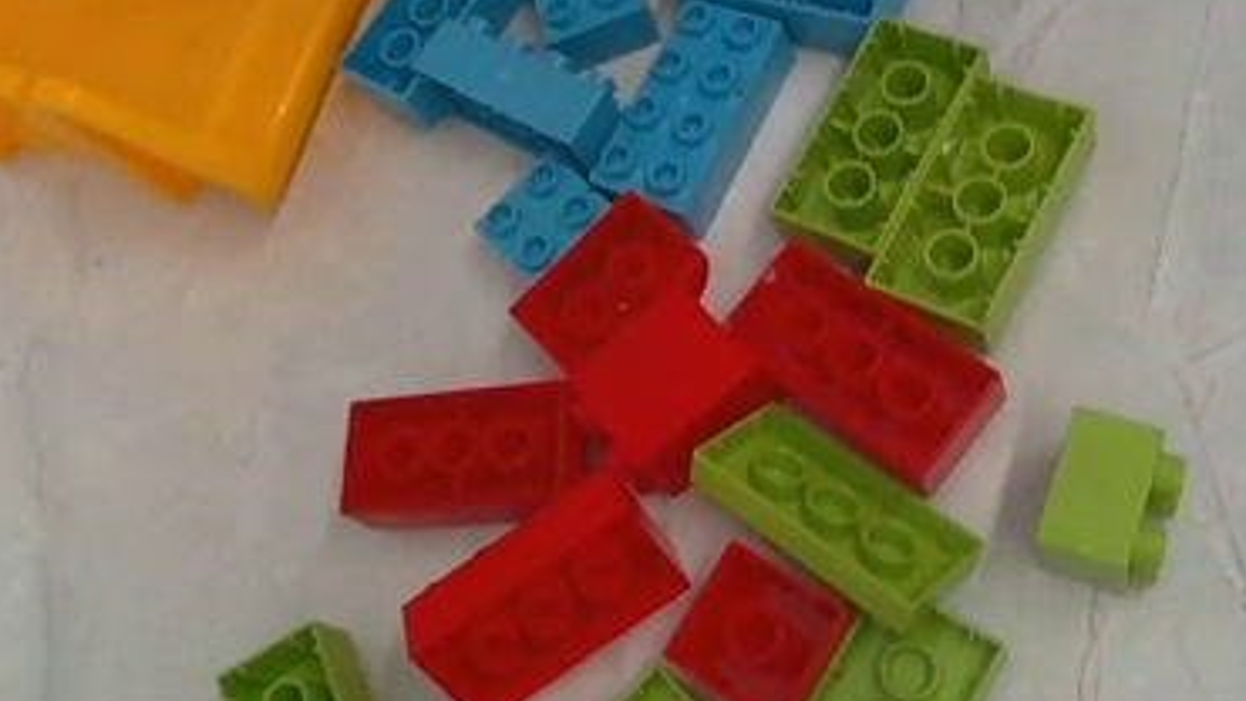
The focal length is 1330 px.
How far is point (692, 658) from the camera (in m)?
0.31
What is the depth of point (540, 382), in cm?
34.8
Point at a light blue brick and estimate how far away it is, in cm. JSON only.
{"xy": [692, 119], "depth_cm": 36.7}
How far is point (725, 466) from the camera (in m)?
0.32
